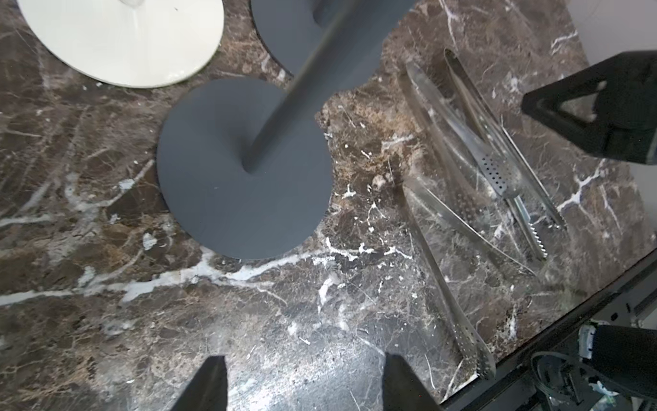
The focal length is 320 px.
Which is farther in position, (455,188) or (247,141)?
(455,188)

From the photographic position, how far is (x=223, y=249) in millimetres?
230

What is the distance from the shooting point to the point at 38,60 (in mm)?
197

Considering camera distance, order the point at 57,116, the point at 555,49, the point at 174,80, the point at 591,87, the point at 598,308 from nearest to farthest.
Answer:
the point at 57,116 → the point at 174,80 → the point at 591,87 → the point at 598,308 → the point at 555,49

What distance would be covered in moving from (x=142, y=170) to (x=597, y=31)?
728 mm

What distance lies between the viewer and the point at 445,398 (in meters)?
0.299

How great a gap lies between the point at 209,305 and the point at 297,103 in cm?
14.6

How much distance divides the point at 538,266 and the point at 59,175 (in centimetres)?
46.0

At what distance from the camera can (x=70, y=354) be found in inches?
7.18

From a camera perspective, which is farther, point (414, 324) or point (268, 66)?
point (414, 324)

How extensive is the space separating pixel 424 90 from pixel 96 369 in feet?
1.186

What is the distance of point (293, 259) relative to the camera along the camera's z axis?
25.6 centimetres

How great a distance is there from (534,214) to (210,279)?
0.374 m

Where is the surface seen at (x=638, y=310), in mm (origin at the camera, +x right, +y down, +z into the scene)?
(398, 125, 455)

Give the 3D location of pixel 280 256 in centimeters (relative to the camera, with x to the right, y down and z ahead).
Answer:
(-3.9, 3.7, 25.1)

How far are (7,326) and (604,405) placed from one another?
54.9 cm

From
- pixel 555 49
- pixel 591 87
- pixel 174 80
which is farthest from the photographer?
pixel 555 49

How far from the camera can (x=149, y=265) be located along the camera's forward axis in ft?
0.684

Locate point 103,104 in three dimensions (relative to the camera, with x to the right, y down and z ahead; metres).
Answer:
(-0.157, -0.066, 0.211)

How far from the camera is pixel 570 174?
17.82 inches

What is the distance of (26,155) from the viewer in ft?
0.611

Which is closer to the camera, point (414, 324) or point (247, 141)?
point (247, 141)

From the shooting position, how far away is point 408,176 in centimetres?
32.5
